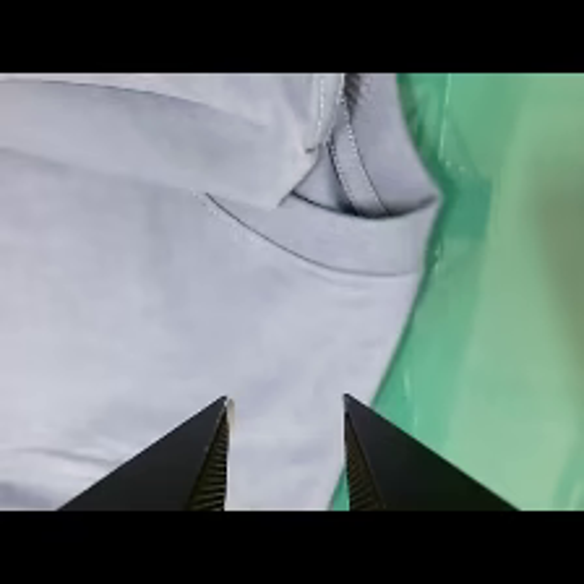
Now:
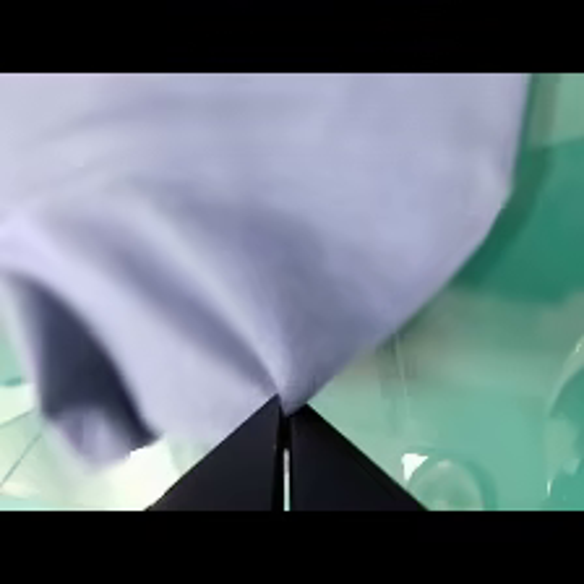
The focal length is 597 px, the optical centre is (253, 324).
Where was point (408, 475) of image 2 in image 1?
out of view
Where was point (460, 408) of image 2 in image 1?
out of view
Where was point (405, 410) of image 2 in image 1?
out of view
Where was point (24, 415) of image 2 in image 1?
out of view
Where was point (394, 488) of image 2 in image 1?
on the gripper
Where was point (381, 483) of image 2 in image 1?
on the gripper
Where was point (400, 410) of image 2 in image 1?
out of view
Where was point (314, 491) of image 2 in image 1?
on the gripper
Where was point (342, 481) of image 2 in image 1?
on the gripper
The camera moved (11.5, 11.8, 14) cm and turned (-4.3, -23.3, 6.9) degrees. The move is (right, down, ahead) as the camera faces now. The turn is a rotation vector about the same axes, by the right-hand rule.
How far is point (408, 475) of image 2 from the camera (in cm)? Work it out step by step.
In image 1: out of view, so can't triangulate
Depth by eye ~ 24.7 cm
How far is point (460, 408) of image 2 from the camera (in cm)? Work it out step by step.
In image 1: out of view, so can't triangulate
Depth by eye ~ 21.9 cm
